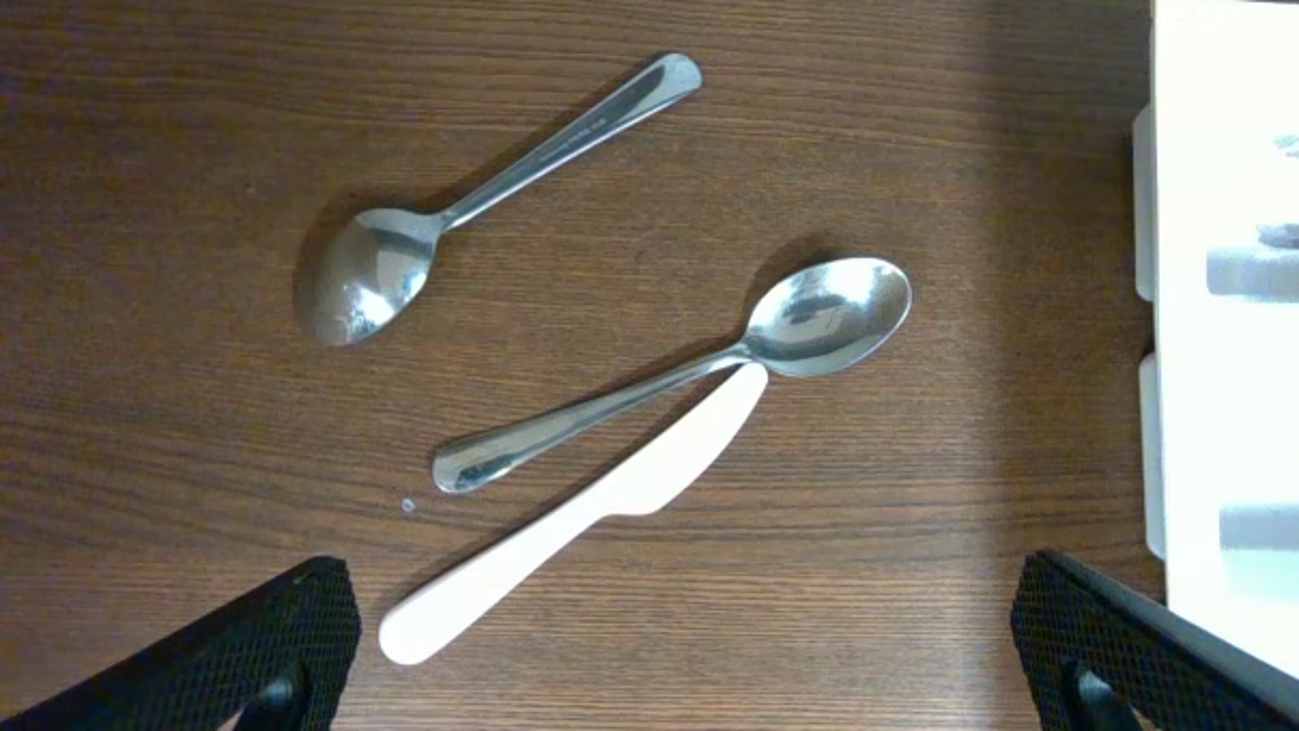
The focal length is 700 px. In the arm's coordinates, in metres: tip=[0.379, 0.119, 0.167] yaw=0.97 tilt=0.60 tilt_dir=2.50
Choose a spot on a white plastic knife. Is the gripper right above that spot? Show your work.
White plastic knife: at (581, 521)
Going straight down, the gripper lands at: (674, 496)
Gap right in the picture ≈ -0.036 m
Gap up in the picture ≈ -0.010 m
Picture right, in the arm's axes = (cos(yaw), sin(yaw)) = (cos(0.97), sin(0.97)) = (0.565, 0.825)
Picture up, in the arm's axes = (-sin(yaw), cos(yaw)) = (-0.825, 0.565)
Move = gap right × picture right + gap up × picture up = -0.036 × (0.565, 0.825) + (-0.010) × (-0.825, 0.565) = (-0.012, -0.035) m
Target = tip + move = (0.379, 0.119) + (-0.012, -0.035) = (0.367, 0.084) m
Distance to move = √((-0.012)² + (-0.035)²) = 0.037 m
Lined up (within 0.02 m)? 0.037 ≥ 0.02, so no
